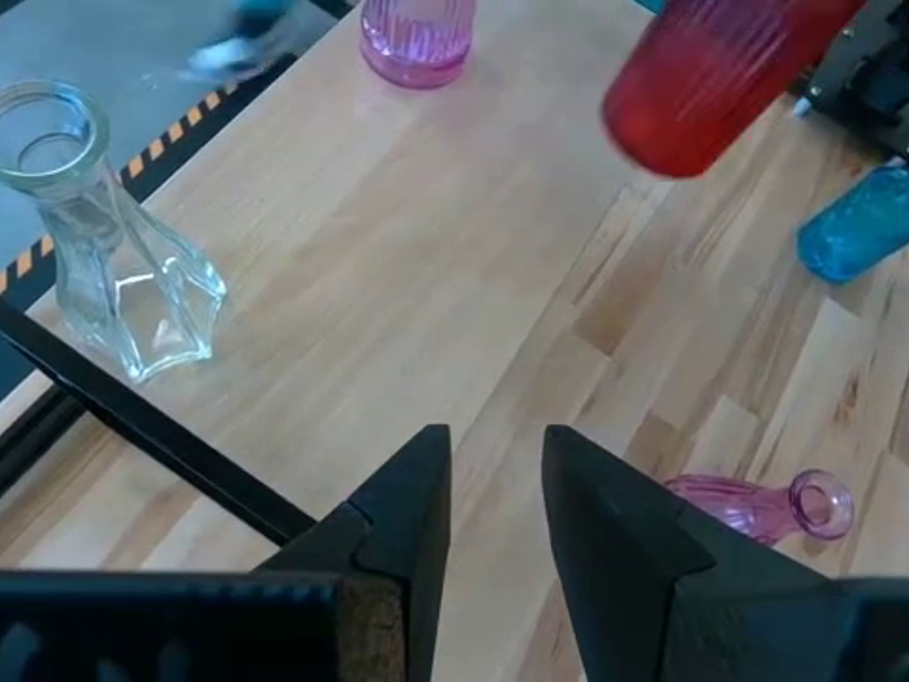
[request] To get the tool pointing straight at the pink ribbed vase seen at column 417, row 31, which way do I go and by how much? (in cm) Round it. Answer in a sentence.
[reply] That's 3 centimetres left and 10 centimetres up.
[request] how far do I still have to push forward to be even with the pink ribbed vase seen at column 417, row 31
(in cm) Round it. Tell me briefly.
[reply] Around 27 centimetres to go.
